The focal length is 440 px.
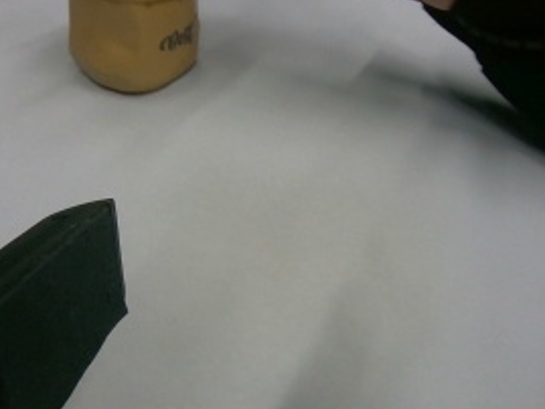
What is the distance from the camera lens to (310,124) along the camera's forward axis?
0.288 metres

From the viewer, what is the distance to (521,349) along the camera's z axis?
0.193 metres

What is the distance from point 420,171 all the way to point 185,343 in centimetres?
17.4

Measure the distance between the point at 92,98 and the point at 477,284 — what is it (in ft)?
0.813

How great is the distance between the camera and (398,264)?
218mm

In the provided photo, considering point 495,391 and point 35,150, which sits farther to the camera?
point 35,150

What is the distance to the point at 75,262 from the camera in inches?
2.91

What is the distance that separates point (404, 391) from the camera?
0.571 ft

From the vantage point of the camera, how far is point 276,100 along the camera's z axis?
11.88 inches

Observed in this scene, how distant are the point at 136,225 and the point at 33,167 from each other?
68mm

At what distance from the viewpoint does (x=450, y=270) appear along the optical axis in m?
0.219

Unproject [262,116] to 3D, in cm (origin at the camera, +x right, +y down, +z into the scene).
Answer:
(-0.6, -5.8, 28.6)

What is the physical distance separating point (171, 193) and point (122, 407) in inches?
4.23

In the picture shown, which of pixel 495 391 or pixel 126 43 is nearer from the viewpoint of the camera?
pixel 495 391

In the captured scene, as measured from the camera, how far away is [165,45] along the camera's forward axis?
269 millimetres

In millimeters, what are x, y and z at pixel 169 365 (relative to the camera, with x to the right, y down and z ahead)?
(-39, 62, 171)

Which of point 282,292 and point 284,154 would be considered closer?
point 282,292
